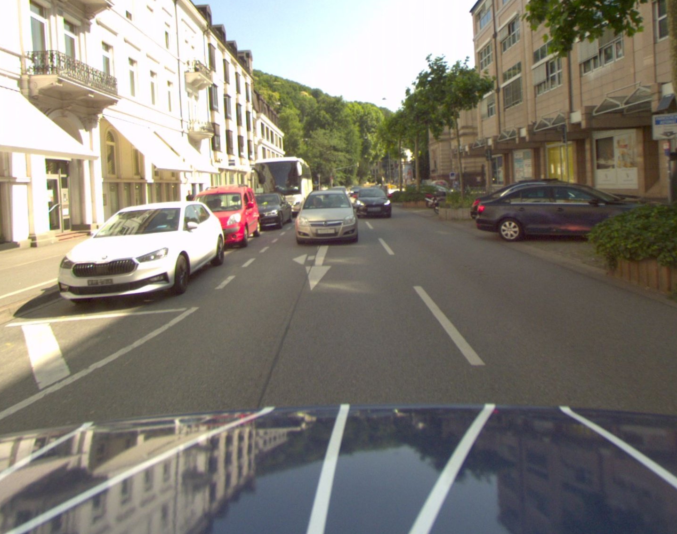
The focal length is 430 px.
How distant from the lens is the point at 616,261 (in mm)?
6382

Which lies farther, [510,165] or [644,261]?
[510,165]

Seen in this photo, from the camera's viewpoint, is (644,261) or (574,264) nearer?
(644,261)

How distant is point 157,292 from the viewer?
21.3 feet

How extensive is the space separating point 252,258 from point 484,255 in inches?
220

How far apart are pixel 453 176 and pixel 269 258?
149 ft

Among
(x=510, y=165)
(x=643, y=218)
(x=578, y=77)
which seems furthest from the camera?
(x=510, y=165)

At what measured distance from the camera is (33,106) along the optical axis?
13564mm

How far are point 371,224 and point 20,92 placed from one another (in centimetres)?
1313

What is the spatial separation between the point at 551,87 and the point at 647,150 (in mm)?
8811

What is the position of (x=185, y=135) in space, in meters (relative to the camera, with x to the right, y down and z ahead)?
(-10.01, -8.69, 27.30)

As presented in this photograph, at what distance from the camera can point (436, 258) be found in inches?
388

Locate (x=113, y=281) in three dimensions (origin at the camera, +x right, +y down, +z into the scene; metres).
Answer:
(-3.15, 0.16, 6.21)

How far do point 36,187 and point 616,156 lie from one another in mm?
24422

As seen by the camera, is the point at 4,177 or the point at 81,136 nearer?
the point at 4,177

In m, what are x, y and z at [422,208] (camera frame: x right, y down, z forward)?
(5.50, -3.86, 27.25)

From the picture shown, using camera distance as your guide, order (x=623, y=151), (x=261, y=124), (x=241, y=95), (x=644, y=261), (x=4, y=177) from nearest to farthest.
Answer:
(x=644, y=261)
(x=4, y=177)
(x=623, y=151)
(x=241, y=95)
(x=261, y=124)

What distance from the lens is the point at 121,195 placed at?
19.9 m

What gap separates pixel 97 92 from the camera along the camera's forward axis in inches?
602

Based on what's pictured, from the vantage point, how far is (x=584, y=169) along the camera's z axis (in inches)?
915

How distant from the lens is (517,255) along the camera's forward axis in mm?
9865

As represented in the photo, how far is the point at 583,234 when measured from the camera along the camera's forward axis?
9.88 m

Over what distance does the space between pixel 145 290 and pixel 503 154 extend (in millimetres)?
33379
